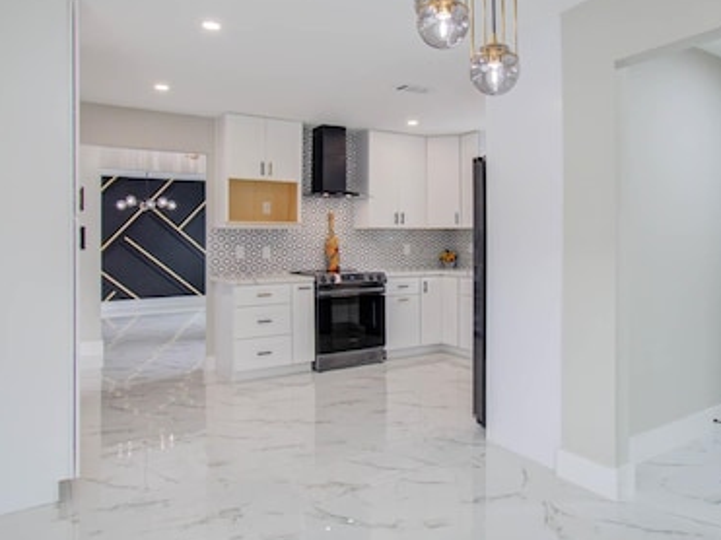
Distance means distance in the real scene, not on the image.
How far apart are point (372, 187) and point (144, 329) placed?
441 cm

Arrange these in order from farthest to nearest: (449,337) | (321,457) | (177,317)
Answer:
(177,317) > (449,337) > (321,457)

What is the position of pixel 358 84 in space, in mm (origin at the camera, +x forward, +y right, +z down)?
(4452, -1, -1451)

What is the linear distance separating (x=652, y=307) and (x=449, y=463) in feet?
4.77

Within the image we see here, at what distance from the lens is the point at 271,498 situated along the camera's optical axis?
293cm

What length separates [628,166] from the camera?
2754 millimetres

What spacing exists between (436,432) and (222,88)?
10.1 feet

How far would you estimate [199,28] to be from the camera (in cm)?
334

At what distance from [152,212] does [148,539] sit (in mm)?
8543

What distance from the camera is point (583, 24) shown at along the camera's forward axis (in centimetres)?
275

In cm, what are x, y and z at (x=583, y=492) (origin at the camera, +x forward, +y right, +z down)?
(282, 111, 110)

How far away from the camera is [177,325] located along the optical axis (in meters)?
9.10

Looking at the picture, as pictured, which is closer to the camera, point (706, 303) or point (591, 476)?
point (591, 476)

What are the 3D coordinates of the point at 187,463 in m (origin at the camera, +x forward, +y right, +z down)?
(3.43, -0.94, 1.07)

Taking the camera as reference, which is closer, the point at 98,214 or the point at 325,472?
the point at 325,472

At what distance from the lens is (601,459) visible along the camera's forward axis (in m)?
2.78

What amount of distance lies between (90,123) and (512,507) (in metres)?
4.62

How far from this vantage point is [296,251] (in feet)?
20.4

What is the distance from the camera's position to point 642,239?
3118 mm

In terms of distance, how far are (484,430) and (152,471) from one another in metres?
1.96

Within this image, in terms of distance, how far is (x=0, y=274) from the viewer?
112 inches

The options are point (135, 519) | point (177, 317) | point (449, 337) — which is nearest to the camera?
point (135, 519)

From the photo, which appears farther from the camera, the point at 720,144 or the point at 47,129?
the point at 720,144
